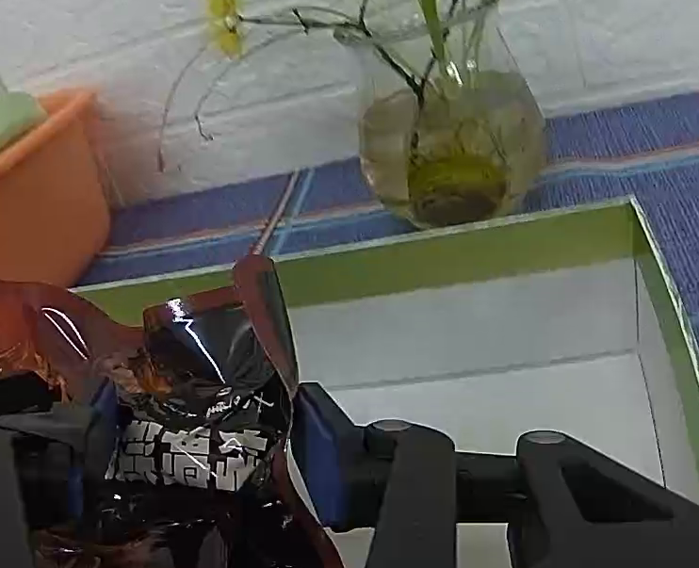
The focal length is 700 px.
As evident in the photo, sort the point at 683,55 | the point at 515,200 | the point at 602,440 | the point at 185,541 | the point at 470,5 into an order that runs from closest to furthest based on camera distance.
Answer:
the point at 185,541 < the point at 602,440 < the point at 470,5 < the point at 515,200 < the point at 683,55

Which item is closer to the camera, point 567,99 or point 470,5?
point 470,5

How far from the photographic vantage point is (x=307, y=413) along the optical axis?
12.0 centimetres

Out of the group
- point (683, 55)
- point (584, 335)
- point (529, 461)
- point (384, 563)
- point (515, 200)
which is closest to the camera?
point (384, 563)

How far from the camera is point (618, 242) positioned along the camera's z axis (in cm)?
24.4

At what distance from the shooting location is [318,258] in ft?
0.89

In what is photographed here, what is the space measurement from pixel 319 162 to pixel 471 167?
193 millimetres

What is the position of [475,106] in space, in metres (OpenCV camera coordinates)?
(0.070, -0.094, 0.370)

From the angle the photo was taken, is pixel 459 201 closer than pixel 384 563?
No

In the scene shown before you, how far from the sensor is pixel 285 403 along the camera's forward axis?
139 millimetres

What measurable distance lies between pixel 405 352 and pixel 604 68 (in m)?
0.30

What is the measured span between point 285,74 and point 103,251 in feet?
0.65

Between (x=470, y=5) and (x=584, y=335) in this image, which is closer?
(x=584, y=335)

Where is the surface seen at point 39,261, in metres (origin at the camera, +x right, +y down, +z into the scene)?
(-0.200, -0.013, 0.425)

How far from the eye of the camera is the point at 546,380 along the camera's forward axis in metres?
0.27

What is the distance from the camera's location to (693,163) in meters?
0.38

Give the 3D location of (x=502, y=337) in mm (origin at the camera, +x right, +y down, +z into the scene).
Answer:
(61, 22, 275)

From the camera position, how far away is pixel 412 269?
10.47 inches

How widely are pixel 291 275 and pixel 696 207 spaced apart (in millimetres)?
227

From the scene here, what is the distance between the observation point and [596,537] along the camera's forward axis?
0.07m

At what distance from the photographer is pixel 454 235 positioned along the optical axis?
255 millimetres

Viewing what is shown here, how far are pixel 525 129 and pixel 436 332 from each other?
15.2 centimetres

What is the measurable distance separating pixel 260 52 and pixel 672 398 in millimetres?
406
